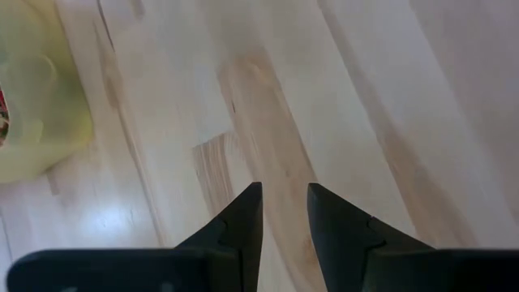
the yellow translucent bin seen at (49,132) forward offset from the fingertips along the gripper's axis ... 0.102 meters
